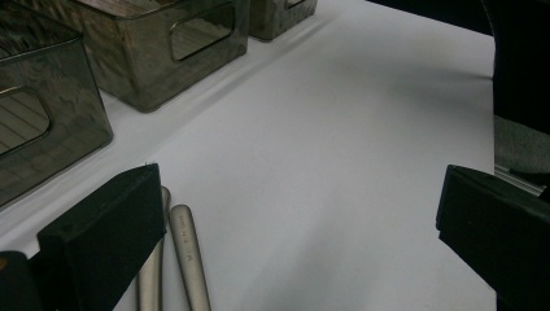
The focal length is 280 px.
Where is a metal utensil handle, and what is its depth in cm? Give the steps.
Position in the image: (184, 233)
Edge pixels: (178, 261), (199, 256)
Size in pixels = sqrt((199 - 178)**2 + (261 - 256)**2) = 22 px
Real size ~ 1.2 cm
Depth = focal length * real size / size in pixels = 280 * 1.2 / 22 = 15.3 cm
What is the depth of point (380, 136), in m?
0.254
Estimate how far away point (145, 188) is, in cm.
7.8
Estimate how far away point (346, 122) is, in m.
0.261
